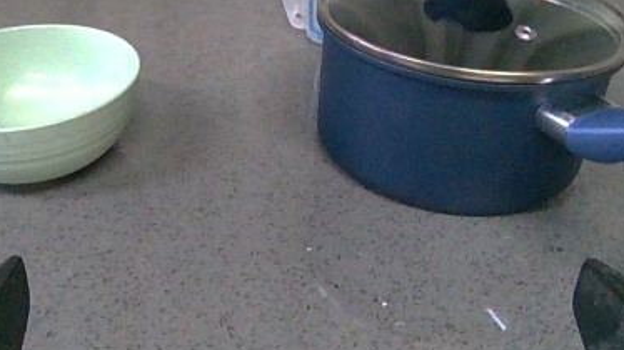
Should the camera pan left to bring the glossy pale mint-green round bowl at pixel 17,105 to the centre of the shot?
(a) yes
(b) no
a
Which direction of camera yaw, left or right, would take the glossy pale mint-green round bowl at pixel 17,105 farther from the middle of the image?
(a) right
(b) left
a
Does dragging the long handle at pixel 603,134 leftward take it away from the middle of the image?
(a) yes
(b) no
b
